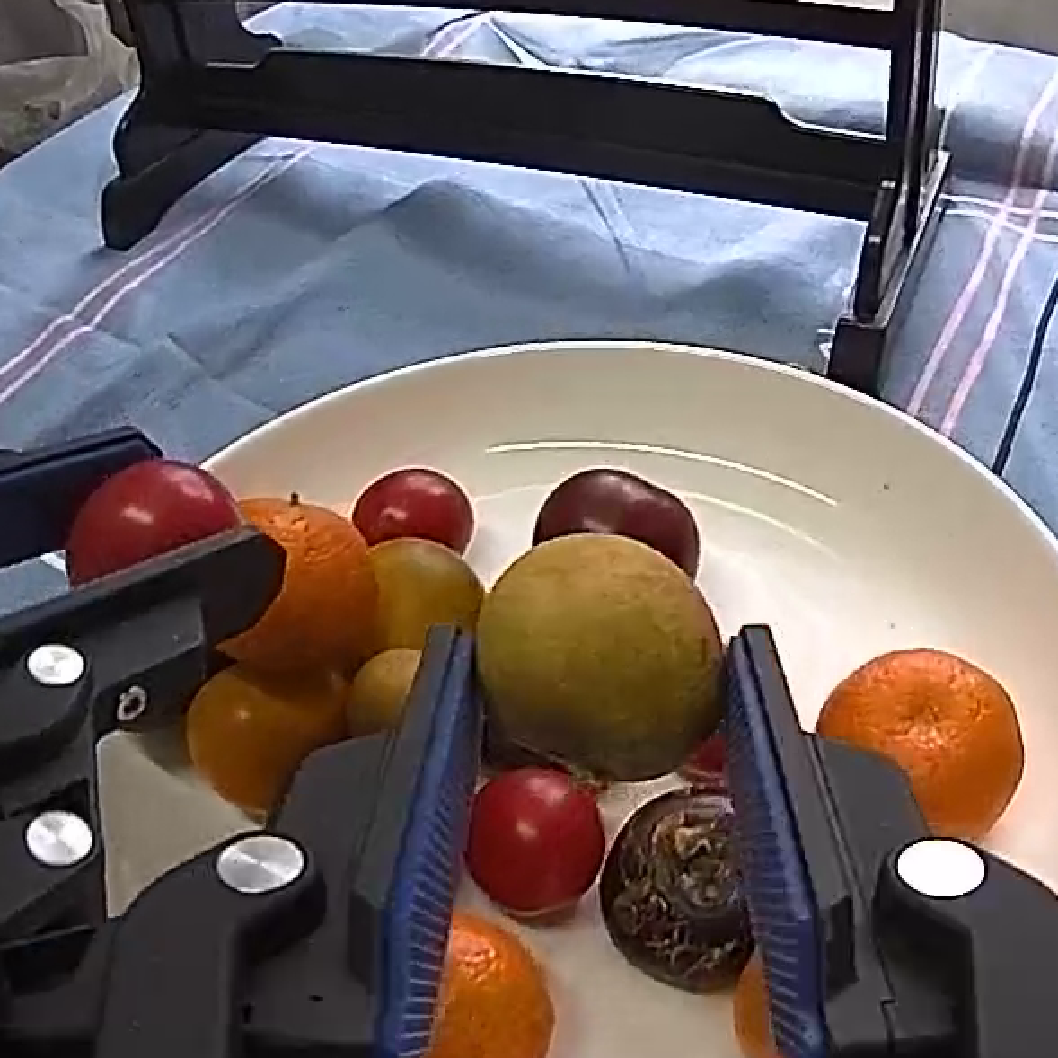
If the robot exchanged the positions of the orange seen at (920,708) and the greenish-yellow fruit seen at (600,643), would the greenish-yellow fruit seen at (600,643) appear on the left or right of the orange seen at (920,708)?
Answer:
Right
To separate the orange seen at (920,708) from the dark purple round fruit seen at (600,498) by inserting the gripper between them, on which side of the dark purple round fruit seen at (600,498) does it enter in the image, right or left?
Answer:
Right
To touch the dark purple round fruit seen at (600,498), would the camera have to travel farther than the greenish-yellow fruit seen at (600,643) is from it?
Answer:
Yes
